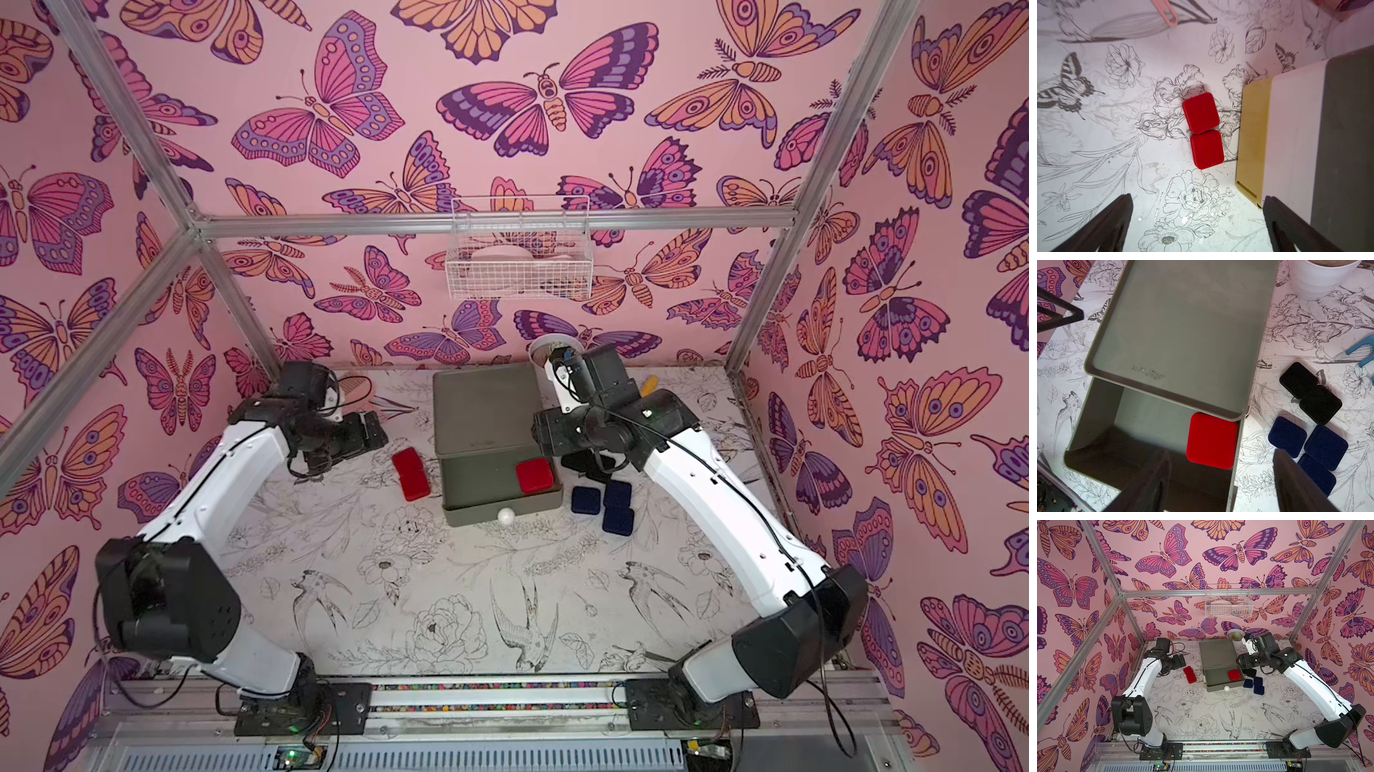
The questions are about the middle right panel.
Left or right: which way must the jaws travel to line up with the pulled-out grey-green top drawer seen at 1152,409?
Left.
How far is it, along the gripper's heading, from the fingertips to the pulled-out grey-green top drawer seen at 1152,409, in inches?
5.0 in.
